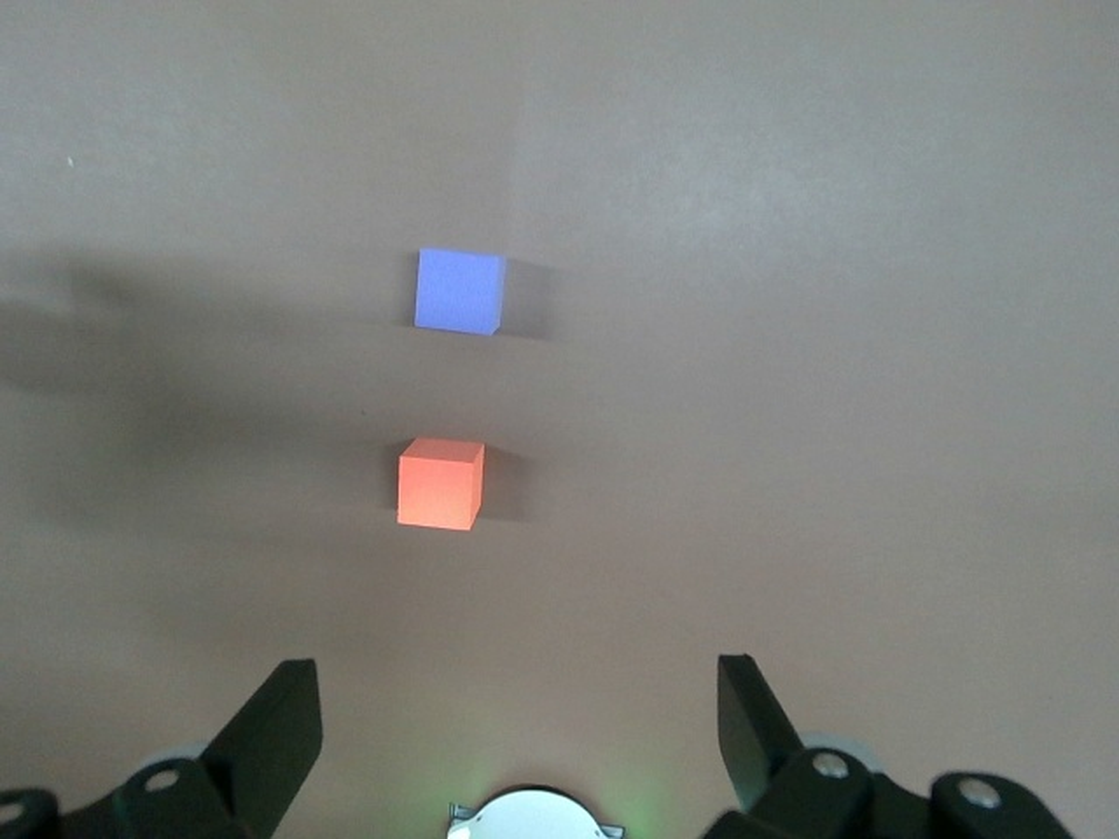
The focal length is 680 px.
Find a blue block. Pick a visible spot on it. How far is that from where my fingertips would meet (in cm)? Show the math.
Where the fingertips would meet: at (519, 668), depth ≈ 16.4 cm
Blue block: at (460, 287), depth ≈ 51.9 cm
Ahead = object depth − fingertip depth = 51.9 − 16.4 = 35.5 cm
Right of the fingertips ≈ -6.8 cm
Down from the fingertips ≈ -16.3 cm
Total distance = √(ahead² + right² + down²) = √(35.5² + (-6.8)² + (-16.3)²) = 39.7 cm
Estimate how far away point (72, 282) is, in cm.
59.3
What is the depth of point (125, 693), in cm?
70.3
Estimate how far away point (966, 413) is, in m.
0.588
